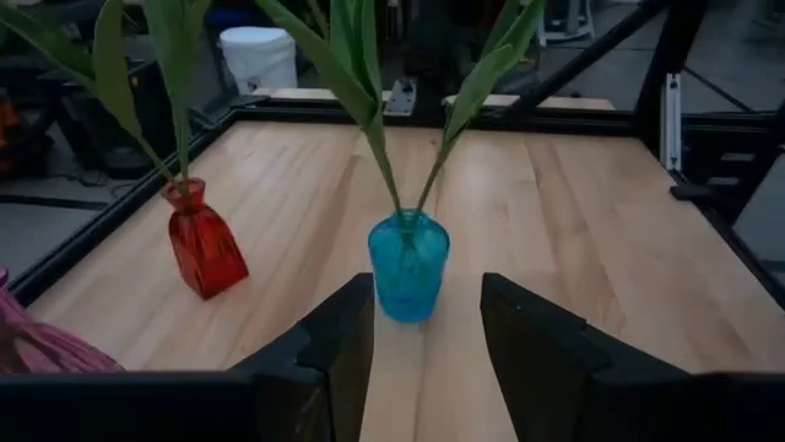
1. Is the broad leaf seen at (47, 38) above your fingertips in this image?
Yes
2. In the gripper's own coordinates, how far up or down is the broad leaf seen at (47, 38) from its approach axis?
Up by 76 mm
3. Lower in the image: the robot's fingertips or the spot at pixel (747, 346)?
The spot at pixel (747, 346)
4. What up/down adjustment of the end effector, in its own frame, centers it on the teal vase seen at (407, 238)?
Down by 69 mm
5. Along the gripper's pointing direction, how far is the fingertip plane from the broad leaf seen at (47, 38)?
128 mm
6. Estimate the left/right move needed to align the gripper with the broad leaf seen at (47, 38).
Left by 192 mm
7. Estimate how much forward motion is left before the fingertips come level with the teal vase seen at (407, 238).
211 mm
